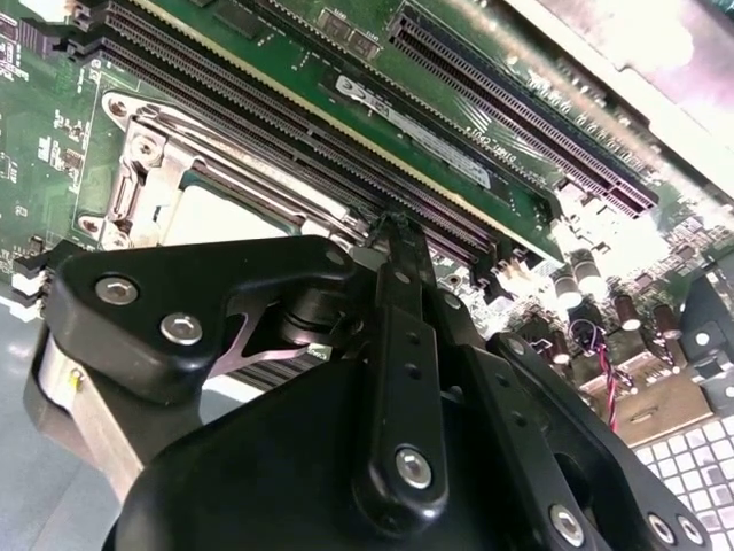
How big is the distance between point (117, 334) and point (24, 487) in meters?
0.152

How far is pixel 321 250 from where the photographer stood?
115mm

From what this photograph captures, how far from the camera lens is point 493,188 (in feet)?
0.399

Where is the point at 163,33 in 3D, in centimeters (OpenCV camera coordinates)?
(-5.4, -6.3, 11.9)

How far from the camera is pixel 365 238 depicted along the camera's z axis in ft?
0.519

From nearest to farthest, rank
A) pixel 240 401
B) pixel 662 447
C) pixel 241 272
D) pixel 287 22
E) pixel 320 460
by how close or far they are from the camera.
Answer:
pixel 320 460, pixel 241 272, pixel 287 22, pixel 662 447, pixel 240 401

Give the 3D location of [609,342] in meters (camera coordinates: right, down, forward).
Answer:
(0.097, 0.028, 0.180)

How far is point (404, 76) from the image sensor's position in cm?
12.3

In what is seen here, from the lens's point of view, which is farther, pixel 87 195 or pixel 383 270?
pixel 87 195

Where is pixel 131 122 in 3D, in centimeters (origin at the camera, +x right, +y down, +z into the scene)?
(-7.1, -4.5, 13.6)

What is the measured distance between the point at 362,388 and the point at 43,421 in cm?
5.8

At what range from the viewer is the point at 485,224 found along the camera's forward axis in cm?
15.3

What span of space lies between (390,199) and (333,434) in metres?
0.091

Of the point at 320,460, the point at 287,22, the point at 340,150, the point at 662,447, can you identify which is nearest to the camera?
the point at 320,460

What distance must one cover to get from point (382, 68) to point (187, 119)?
0.202ft

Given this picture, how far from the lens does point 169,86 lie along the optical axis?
0.421ft

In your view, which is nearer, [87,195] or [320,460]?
[320,460]

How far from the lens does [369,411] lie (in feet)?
0.236

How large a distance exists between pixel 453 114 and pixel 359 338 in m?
0.071

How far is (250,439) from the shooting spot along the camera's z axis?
0.066 m

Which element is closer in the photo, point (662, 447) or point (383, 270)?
point (383, 270)

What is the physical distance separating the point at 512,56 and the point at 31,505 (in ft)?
0.722

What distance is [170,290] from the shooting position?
80 mm
